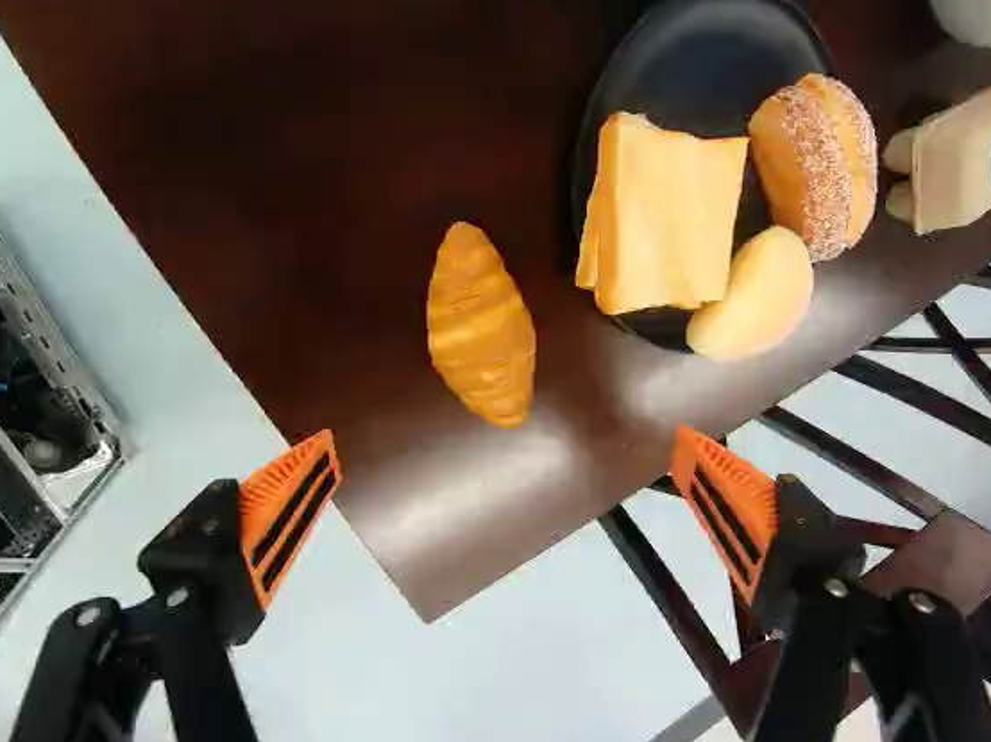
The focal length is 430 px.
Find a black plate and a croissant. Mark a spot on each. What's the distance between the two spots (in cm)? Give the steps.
Black plate: at (691, 49), depth ≈ 28.3 cm
Croissant: at (480, 326), depth ≈ 25.4 cm
Offset in the image plane ≈ 23.4 cm
Depth offset = 28.3 - 25.4 = 2.9 cm
Total distance = √(offset in the image plane² + depth offset²) = √(23.4² + 2.9²) = 23.6 cm
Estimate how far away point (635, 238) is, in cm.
26.3
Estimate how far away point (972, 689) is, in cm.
8.3
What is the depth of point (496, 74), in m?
0.253
